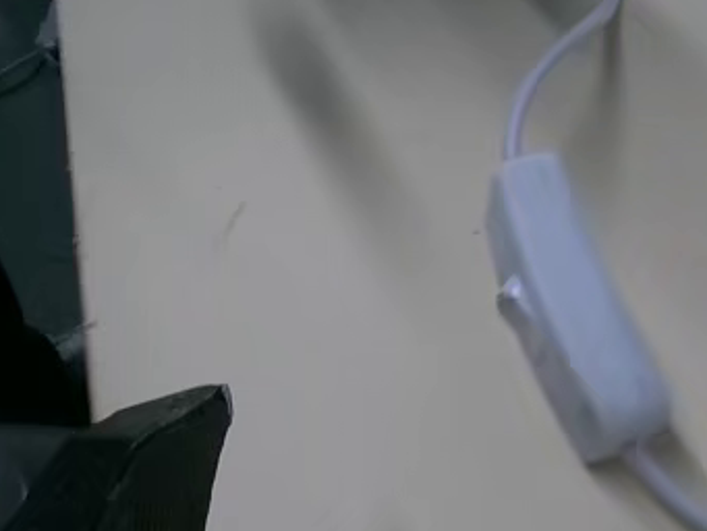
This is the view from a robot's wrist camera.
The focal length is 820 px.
How far into the scene is the switch at (573, 310), counting from the camera? Reply in plain English.

From the look of it, the switch at (573, 310) is 15.1 cm from the camera.

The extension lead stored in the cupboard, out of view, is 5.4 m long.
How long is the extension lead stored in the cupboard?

5.4 m long

I need the actual distance from the point at (519, 262) to the switch at (573, 310), not the on-screen one. Reply in plain English.

distance from the point at (519, 262) to the switch at (573, 310) is roughly 1.6 cm

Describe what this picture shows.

A white inline switch or similar small box on a white cord rests on a pale tabletop, with a dark gripper finger at the lower left and a dark area beyond the table's edge.

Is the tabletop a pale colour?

Yes, the tabletop is a pale off-white colour.

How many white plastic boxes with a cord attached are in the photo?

There is one white plastic box with a cord attached.

